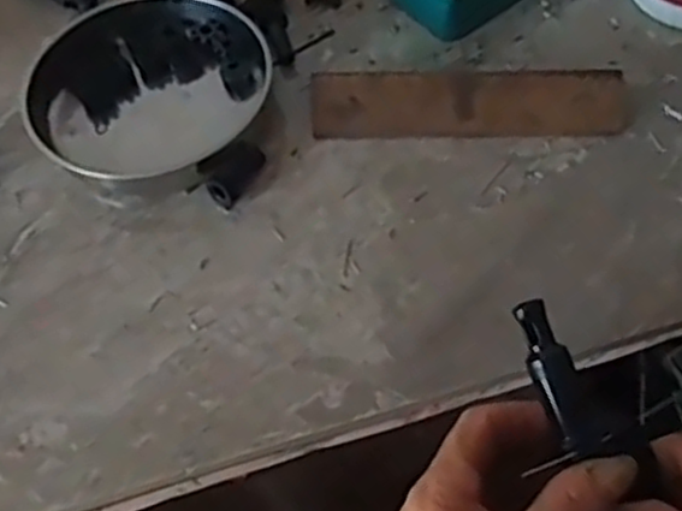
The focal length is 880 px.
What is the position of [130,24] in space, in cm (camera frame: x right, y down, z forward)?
(-13.0, -14.5, 57.9)

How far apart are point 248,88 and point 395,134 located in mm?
99

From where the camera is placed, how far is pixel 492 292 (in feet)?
1.532

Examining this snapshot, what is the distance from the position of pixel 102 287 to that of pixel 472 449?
0.235 meters

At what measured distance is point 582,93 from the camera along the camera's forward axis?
51.2 centimetres

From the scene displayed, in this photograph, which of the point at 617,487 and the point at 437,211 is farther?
the point at 437,211

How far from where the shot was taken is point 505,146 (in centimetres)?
51.5

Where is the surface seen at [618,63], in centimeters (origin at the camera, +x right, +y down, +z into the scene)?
(17.9, -12.2, 55.1)

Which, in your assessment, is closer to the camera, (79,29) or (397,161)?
(397,161)

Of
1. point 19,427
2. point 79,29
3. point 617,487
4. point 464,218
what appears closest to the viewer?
point 617,487

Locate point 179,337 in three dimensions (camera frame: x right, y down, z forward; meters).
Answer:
(-0.081, 0.043, 0.463)

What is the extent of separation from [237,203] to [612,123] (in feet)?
0.742

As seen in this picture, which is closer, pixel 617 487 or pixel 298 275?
pixel 617 487

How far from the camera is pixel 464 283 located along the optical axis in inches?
18.51

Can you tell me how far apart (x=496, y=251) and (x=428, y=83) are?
112mm

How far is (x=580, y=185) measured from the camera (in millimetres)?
498

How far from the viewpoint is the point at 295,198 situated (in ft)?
1.677

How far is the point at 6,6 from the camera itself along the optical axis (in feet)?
2.013

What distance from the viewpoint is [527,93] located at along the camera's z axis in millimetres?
514

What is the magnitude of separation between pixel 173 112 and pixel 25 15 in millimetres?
137

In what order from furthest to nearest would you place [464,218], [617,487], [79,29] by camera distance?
[79,29] > [464,218] > [617,487]

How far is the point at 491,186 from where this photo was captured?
0.499 metres

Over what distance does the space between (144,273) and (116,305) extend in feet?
0.079
